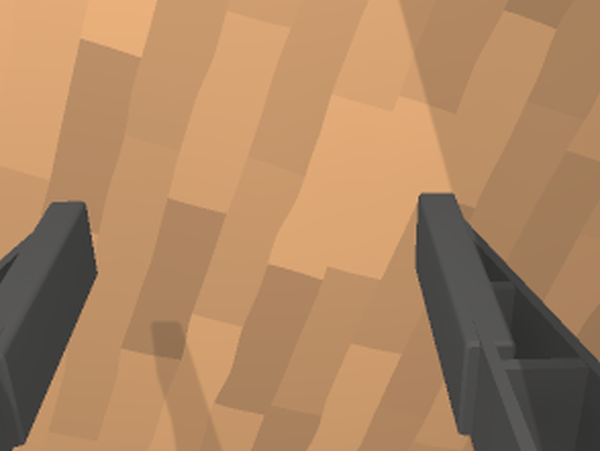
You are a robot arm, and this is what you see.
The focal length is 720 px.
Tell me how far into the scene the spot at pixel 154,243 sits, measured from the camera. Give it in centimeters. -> 17.2 centimeters
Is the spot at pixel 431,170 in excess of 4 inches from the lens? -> yes
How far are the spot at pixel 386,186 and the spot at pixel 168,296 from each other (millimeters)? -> 60 millimeters
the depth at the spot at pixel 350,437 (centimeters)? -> 20.4 centimeters
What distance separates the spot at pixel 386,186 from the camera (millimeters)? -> 165 millimeters
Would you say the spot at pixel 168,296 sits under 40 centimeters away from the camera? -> yes
